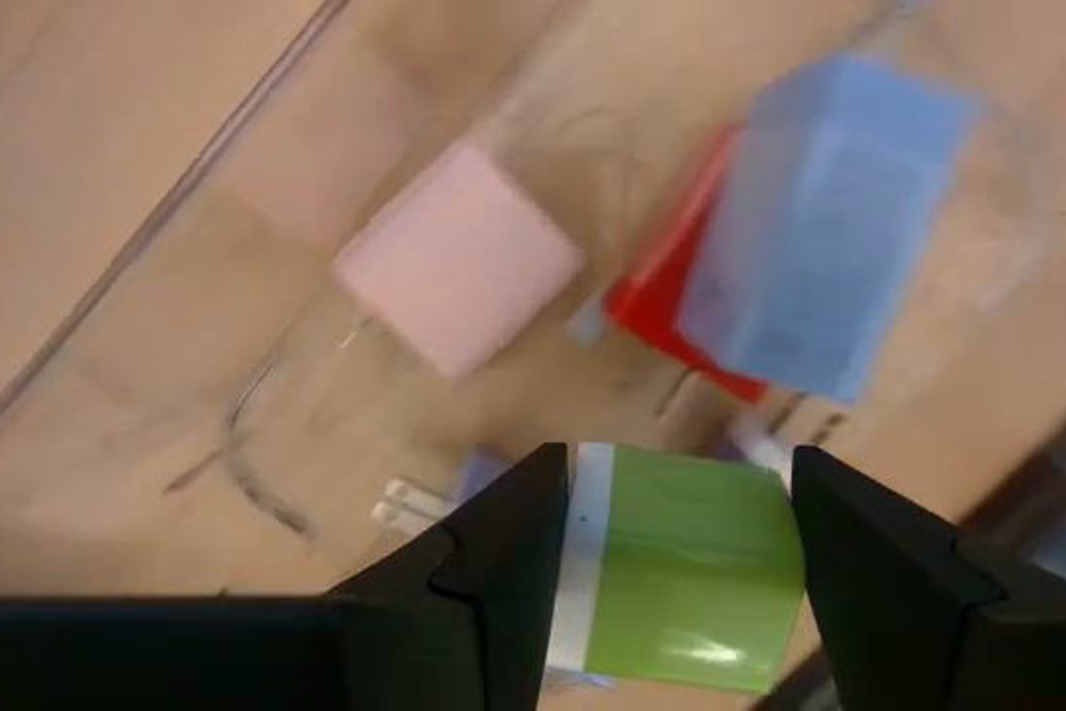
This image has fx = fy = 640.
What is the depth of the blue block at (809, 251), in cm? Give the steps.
Physical span ≈ 5.6 cm
Opposite edges: (760, 377), (883, 65)
Span in pixels = √((883 − 760)² + (377 − 65)²) = 335 px
Depth = focal length × physical span ÷ span in pixels = 640 × 5.6 ÷ 335 = 10.7 cm
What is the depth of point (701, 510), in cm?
9.9
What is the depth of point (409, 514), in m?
0.191
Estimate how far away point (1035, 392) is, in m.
0.211
